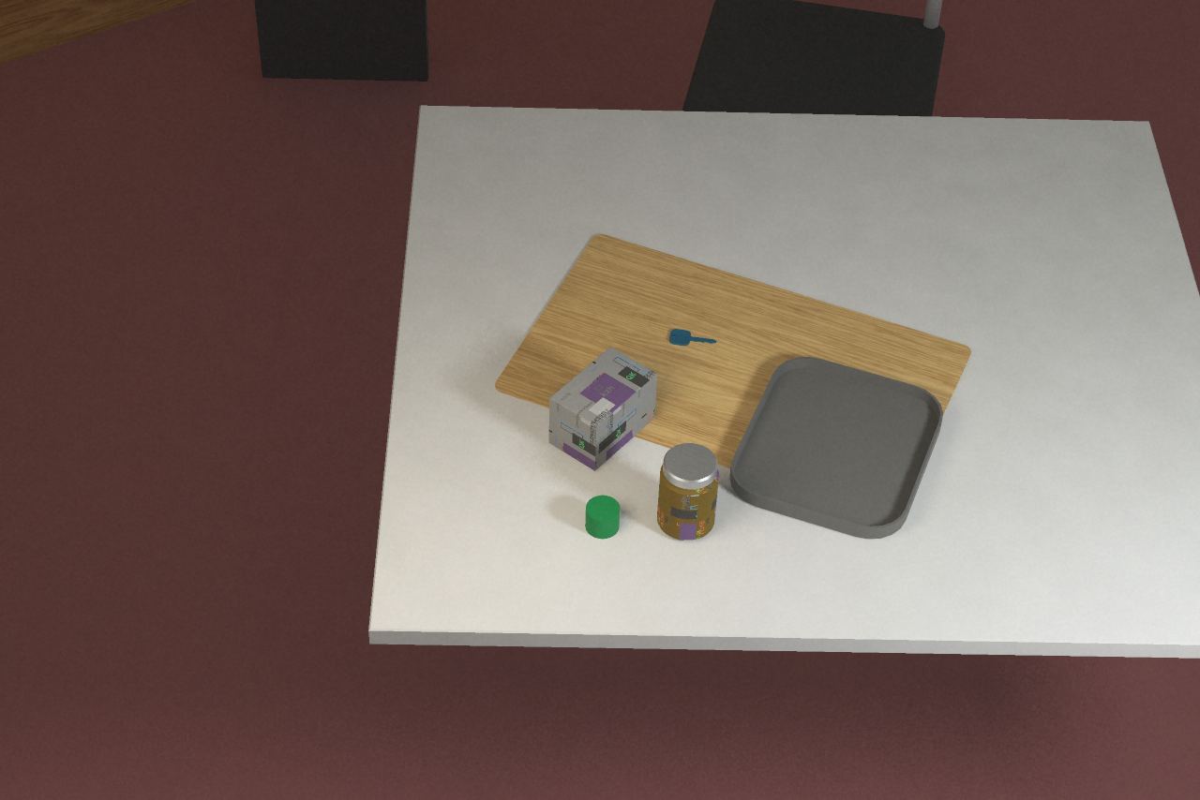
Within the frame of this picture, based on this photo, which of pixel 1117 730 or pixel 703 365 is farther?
pixel 1117 730

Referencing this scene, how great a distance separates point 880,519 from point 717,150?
70.8 centimetres

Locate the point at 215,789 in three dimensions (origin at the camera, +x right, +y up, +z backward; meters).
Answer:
(-0.599, -0.607, -3.329)

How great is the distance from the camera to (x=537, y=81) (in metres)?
4.623

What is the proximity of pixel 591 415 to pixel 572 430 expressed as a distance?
3.9 cm

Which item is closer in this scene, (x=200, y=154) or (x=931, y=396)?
(x=931, y=396)

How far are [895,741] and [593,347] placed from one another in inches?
41.95

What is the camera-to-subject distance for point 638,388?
2.542 m

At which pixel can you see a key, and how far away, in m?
(685, 337), 2.715 m

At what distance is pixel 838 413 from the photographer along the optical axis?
262.7 cm

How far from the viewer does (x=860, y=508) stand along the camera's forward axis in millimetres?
2519

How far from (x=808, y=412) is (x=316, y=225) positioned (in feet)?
6.155

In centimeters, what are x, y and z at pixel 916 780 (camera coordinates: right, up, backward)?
(50.0, -60.2, -337.5)

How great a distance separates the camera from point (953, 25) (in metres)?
4.811

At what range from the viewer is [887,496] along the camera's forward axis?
2532mm

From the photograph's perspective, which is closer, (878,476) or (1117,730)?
(878,476)

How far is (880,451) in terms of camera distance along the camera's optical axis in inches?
101.76

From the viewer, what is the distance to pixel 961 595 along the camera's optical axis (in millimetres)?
2436

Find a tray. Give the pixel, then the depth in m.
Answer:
(837, 447), 2.587 m
